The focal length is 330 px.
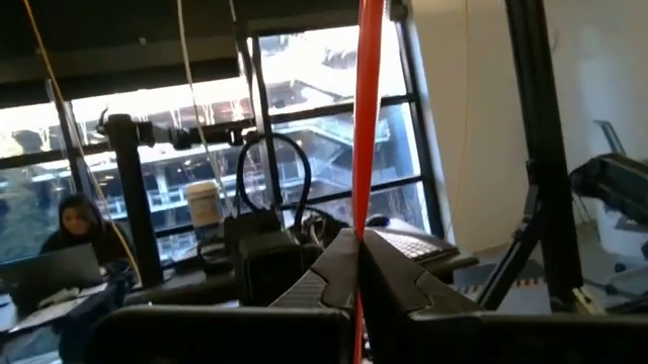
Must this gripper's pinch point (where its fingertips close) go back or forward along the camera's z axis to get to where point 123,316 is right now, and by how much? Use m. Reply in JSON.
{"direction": "back", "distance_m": 0.075}

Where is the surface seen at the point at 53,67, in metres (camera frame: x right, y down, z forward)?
(-2.198, -0.945, 2.596)

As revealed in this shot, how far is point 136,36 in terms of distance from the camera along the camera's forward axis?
2.705 meters

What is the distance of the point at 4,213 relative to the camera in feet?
8.661

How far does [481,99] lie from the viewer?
9.999 ft

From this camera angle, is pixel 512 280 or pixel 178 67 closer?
pixel 512 280

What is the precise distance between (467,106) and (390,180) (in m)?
1.006

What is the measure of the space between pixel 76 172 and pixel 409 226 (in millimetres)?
2940

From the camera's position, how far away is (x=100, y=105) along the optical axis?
2768 millimetres

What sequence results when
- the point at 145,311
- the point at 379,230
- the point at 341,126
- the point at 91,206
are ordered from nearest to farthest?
1. the point at 145,311
2. the point at 379,230
3. the point at 91,206
4. the point at 341,126

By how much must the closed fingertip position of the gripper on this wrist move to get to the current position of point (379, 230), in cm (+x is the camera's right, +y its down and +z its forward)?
(16.3, 13.1, 97.3)

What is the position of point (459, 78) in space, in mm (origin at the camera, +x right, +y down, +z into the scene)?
(1232, -992, 3029)

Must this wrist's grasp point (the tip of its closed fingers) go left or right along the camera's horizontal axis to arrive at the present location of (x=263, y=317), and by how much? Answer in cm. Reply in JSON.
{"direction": "left", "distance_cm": 1.7}

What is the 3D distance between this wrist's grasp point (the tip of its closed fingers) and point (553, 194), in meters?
0.440

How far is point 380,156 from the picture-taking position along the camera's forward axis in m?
3.368

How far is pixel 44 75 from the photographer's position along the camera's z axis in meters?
2.594

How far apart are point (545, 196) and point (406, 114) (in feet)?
9.952

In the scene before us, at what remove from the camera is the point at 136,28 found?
270.5 cm

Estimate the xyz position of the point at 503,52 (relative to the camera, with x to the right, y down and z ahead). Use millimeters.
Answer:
(1666, -1251, 3052)

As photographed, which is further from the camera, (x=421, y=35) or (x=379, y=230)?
(x=421, y=35)

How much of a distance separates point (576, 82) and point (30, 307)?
13.384 feet

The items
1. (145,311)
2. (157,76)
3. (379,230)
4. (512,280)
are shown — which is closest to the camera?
(145,311)

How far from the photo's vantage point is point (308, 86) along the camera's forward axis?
3.240 m

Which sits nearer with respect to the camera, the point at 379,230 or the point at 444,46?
the point at 379,230

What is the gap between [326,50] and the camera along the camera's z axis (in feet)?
10.716

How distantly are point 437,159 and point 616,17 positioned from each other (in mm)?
1774

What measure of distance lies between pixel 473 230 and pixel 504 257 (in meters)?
2.927
